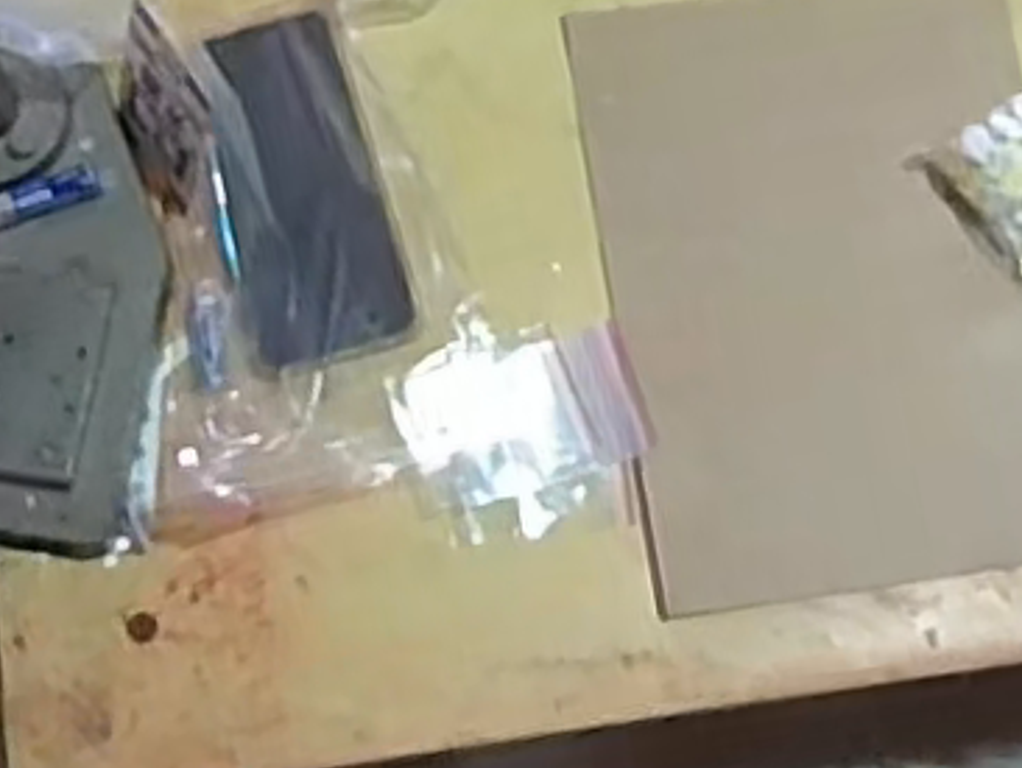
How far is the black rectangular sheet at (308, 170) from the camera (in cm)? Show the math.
Edge pixels: (249, 27), (345, 361)
True span ≈ 14.9 cm
Apparent span = √((345 - 249)² + (361 - 27)²) = 348 px
Focal length ≈ 1580 px
Depth = focal length · true span / apparent span = 1580 · 14.9 / 348 = 67.6 cm
